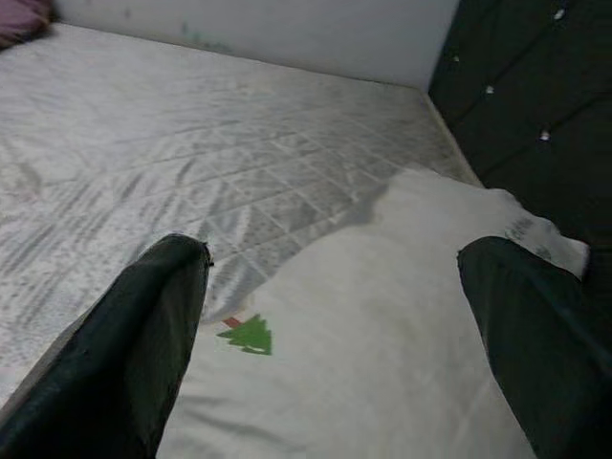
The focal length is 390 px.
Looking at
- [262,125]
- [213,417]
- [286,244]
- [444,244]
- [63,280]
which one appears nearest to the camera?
[213,417]

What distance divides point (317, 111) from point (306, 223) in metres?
0.494

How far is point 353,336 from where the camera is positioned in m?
0.332

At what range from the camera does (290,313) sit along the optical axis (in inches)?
14.08

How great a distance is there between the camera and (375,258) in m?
0.409

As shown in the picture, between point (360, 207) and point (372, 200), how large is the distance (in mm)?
25

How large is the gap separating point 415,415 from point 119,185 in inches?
24.06

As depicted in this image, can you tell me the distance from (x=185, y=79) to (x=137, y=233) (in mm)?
655

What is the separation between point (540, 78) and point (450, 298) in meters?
0.607

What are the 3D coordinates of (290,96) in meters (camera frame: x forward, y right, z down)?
(1.128, -0.044, -0.378)

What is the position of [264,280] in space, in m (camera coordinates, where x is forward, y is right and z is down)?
(0.573, -0.060, 0.079)

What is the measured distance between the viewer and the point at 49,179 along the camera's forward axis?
66.9 cm

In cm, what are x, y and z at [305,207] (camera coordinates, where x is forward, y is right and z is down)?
(72.8, 0.0, -3.5)

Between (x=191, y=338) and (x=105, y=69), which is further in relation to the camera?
(x=105, y=69)

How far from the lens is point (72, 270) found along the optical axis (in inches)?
20.77

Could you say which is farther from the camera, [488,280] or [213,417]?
[213,417]

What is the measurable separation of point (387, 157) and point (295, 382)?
28.58 inches

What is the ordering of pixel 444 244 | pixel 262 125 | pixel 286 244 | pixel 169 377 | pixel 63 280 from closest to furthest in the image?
1. pixel 169 377
2. pixel 444 244
3. pixel 63 280
4. pixel 286 244
5. pixel 262 125

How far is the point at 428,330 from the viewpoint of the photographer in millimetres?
341

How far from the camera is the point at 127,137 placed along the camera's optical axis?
32.05 inches

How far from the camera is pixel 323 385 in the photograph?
301mm

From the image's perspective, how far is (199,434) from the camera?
0.979 feet

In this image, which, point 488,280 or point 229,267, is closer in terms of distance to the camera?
point 488,280
